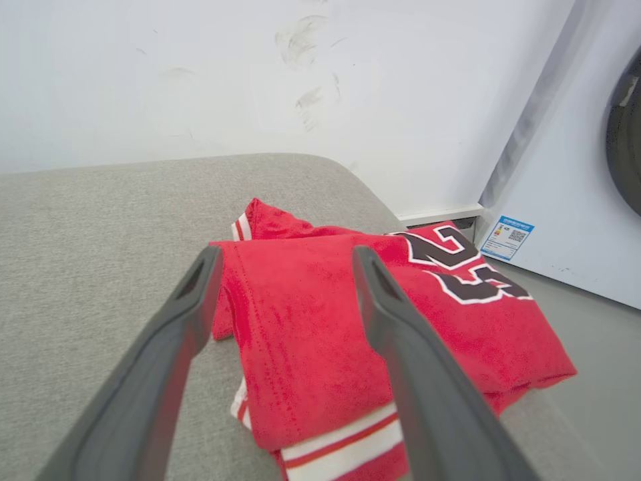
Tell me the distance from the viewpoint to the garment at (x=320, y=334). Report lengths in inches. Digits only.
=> 7
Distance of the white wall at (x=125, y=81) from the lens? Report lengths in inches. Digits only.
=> 17
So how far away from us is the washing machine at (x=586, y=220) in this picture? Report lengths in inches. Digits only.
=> 31
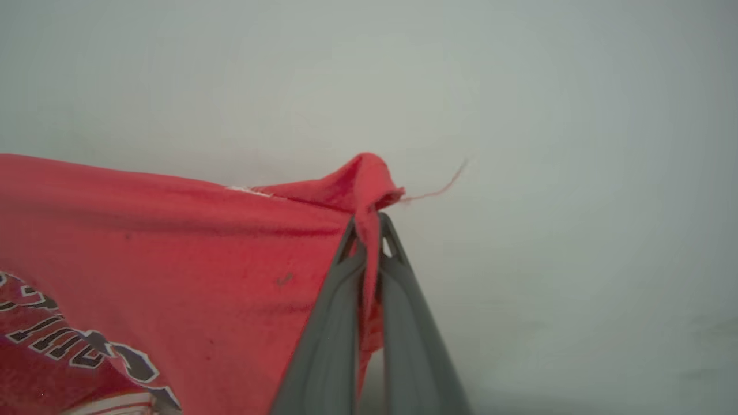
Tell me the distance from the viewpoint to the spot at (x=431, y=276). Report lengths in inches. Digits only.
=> 12
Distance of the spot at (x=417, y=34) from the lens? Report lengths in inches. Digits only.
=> 8
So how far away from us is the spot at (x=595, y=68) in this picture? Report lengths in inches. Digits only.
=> 8
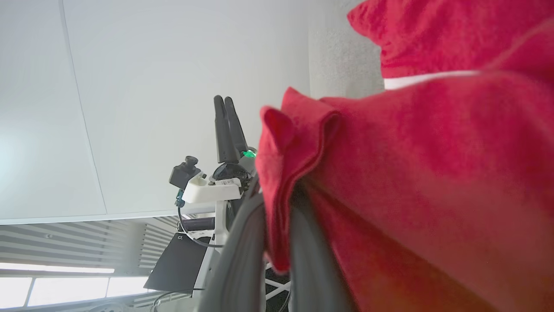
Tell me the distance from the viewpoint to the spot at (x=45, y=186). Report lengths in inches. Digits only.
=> 32
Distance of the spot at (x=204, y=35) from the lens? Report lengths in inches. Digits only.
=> 27
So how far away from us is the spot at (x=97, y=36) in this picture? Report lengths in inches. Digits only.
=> 27
